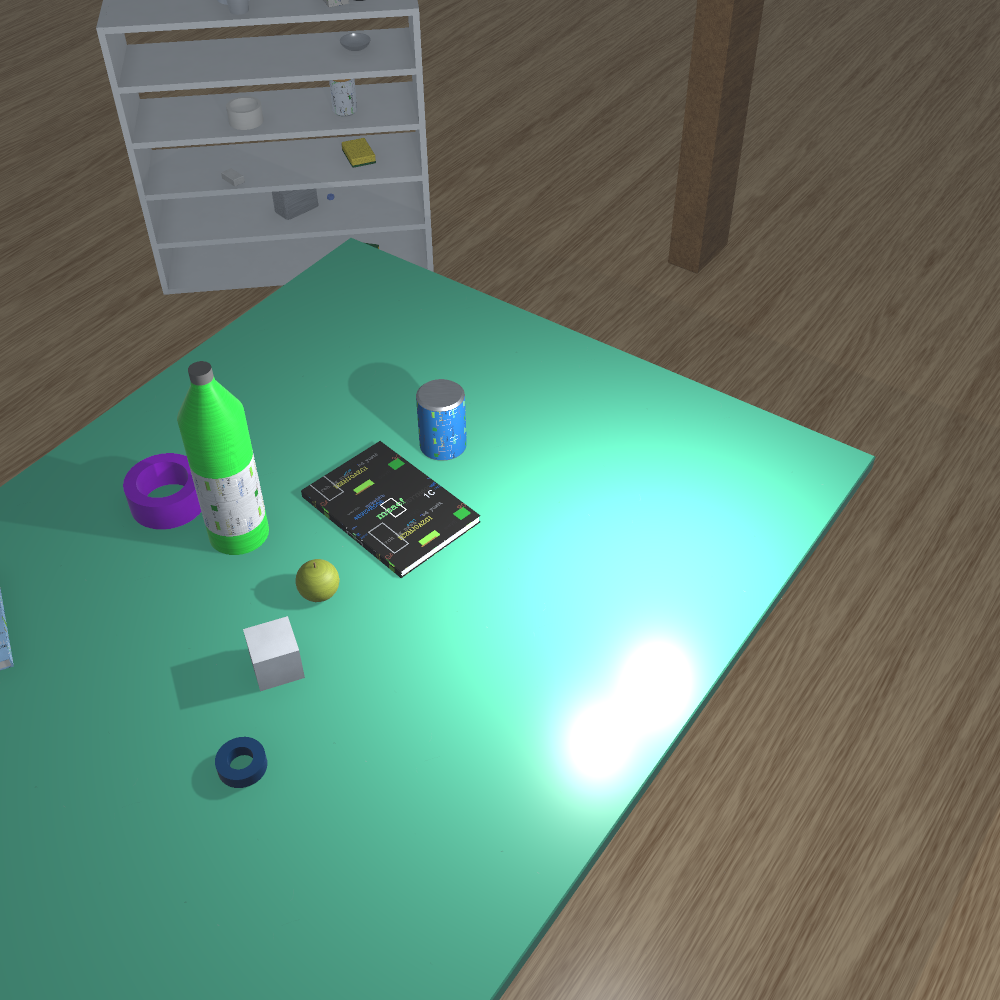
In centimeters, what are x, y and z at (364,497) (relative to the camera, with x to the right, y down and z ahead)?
(-20.3, -0.4, 178.7)

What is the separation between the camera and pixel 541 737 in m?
1.508

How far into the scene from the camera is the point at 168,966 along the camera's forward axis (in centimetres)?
130.6

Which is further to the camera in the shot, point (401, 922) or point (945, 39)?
point (945, 39)

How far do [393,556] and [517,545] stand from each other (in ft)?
0.594

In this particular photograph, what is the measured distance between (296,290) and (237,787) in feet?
3.376

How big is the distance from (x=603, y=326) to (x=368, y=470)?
1661 millimetres

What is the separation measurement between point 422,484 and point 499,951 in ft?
2.377

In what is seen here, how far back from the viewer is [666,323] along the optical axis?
3359 millimetres

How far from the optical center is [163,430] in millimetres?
1916

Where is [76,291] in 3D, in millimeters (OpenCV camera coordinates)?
(-1236, -608, 3484)

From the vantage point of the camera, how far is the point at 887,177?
389.4 cm

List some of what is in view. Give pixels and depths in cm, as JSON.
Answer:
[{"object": "book", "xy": [391, 508], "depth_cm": 177.1}, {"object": "cube", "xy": [274, 653], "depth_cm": 152.8}]

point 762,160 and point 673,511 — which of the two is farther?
point 762,160

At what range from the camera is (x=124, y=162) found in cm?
399.3

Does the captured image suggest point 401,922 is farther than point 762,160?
No

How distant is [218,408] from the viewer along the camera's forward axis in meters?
1.556

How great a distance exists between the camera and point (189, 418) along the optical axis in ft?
5.115
